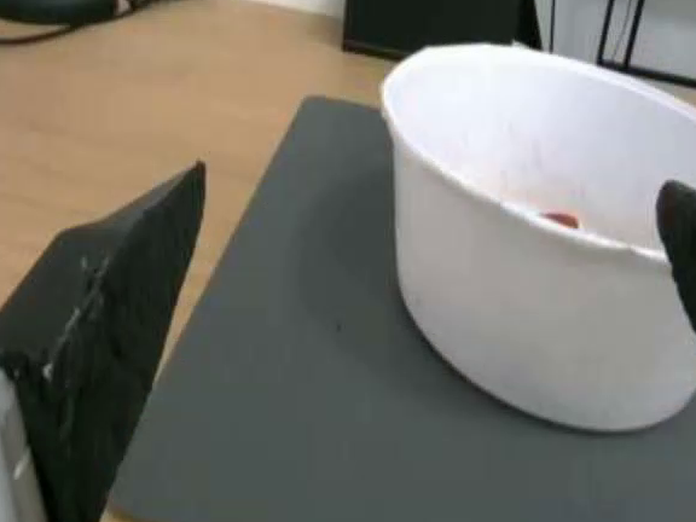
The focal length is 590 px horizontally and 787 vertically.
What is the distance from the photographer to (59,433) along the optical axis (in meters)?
0.081

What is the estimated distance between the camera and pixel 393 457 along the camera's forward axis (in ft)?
0.954

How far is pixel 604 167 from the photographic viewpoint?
0.412 m

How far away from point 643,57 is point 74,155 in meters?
2.884

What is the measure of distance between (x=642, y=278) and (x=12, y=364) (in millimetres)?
243

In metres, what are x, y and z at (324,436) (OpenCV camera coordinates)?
(-0.011, 0.064, 0.294)

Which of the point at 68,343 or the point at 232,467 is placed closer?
the point at 68,343

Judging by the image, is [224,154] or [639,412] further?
[224,154]

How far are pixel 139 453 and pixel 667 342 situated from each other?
0.813 ft

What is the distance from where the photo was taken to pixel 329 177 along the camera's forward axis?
0.473 m

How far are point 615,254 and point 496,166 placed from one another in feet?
0.667

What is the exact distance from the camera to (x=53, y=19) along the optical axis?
640 millimetres

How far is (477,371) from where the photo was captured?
312 millimetres

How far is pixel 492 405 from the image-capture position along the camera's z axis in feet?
1.047

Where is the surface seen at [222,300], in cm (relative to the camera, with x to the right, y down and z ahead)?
(-7.3, 1.7, 35.7)

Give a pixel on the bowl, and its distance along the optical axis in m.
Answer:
[552,250], 0.253 m

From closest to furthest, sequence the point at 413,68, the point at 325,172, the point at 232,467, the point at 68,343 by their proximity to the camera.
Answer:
1. the point at 68,343
2. the point at 232,467
3. the point at 413,68
4. the point at 325,172

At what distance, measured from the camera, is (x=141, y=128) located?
504 mm
